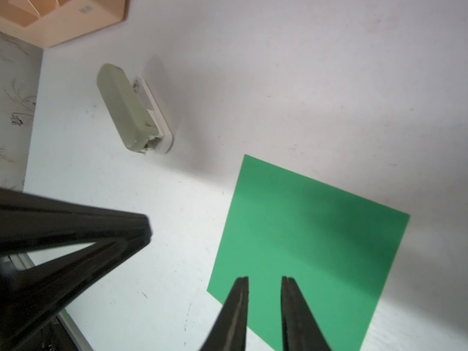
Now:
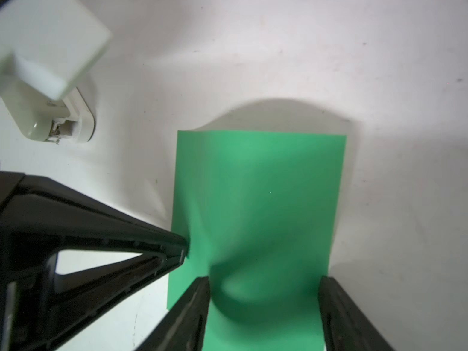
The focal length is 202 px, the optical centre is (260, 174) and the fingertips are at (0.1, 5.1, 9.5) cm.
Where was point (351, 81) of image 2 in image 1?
[398, 135]
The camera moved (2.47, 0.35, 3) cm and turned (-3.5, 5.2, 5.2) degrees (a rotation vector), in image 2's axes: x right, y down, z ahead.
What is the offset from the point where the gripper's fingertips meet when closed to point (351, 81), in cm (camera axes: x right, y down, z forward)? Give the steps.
Match in image 1: (398, 135)
Lens distortion: small
Without the rotation = (398, 135) rotated by (3.5, -5.2, -5.2) degrees = (370, 113)
Shift in y = 113 - 81 = 32 px
Pixels from centre = 113 - 174 = -61 px
Depth = (focal length * move down - pixels from centre * move ahead) / shift = (202 * 0.35 - (-61) * 3) / 32 = (70.7 - (-183)) / 32 = 253.7 / 32 = 7.9 cm
Right of the camera ~ 3.6 cm
Down from the camera ~ -3.4 cm
From the fingertips = (right, down, depth) - fingertips = (3.6, -3.4, 7.9) - (0.1, 5.1, 9.5) = (3.5, -8.5, -1.6) cm
Would the fingertips close on that exact spot? no
